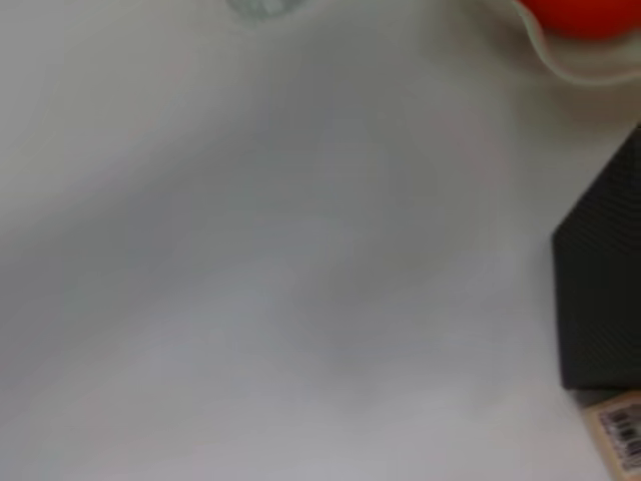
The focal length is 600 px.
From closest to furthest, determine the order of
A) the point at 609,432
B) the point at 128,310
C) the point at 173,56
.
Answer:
the point at 609,432
the point at 128,310
the point at 173,56

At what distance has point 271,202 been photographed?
306 mm

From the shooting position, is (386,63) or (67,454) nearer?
(67,454)

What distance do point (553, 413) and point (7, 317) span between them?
0.26 m

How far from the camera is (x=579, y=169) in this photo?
296 millimetres

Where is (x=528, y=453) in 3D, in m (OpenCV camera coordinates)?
(0.084, 0.089, 0.257)

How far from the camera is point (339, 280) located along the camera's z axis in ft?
0.95

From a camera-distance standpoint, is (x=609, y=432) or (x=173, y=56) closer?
(x=609, y=432)

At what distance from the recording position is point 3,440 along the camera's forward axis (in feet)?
0.92

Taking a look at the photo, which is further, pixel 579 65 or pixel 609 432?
pixel 579 65

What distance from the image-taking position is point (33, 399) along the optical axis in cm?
28.4

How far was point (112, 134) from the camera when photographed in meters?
0.33

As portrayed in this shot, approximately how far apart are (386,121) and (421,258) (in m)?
0.08

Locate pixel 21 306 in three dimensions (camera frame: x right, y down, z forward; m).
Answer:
(-0.150, 0.031, 0.300)

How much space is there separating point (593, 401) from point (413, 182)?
0.417 ft

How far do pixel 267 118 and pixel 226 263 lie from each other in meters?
0.08

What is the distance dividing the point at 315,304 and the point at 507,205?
0.10 metres

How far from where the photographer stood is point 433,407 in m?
0.27

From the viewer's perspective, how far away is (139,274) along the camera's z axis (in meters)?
0.30

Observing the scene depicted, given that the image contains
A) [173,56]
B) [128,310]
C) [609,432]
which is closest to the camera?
[609,432]

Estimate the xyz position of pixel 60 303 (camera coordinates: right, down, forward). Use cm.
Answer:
(-13.0, 3.0, 29.9)

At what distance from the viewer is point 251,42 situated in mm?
339
